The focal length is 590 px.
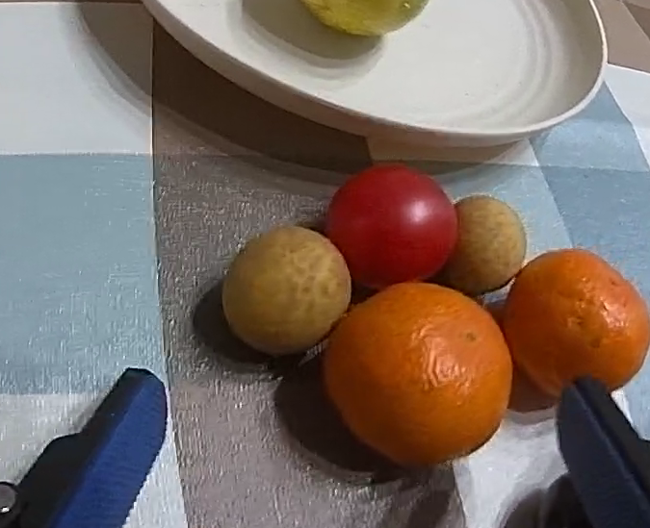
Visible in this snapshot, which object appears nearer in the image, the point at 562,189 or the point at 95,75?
the point at 95,75

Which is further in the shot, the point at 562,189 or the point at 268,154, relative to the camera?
the point at 562,189

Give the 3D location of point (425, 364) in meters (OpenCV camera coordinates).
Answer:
(0.019, 0.019, 0.112)

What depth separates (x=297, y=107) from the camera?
15.2cm

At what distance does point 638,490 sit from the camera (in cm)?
7.5

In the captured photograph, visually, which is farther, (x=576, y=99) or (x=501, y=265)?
(x=576, y=99)

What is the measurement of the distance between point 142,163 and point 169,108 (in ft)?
0.07

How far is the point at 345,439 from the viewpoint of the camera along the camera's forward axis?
0.446 feet

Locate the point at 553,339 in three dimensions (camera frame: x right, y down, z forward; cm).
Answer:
(5.4, 1.9, 13.4)

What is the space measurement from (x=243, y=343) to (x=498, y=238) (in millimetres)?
68

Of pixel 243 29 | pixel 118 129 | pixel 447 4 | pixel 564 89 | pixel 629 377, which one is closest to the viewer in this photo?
pixel 629 377

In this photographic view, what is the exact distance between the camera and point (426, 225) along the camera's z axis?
13.7 centimetres

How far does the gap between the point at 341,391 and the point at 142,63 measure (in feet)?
0.38

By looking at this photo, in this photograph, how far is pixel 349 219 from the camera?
13.8 cm

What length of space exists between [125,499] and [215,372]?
45 millimetres

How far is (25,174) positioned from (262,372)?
80mm

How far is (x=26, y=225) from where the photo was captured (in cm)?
13.5

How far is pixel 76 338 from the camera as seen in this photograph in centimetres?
12.8

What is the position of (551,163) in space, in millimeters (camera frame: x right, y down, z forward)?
(82, -36, 201)

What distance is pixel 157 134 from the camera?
0.16 metres

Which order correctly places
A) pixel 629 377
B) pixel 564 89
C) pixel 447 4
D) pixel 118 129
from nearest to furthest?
pixel 629 377
pixel 118 129
pixel 564 89
pixel 447 4

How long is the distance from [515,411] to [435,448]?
0.157ft

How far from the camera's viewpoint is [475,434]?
0.378 ft
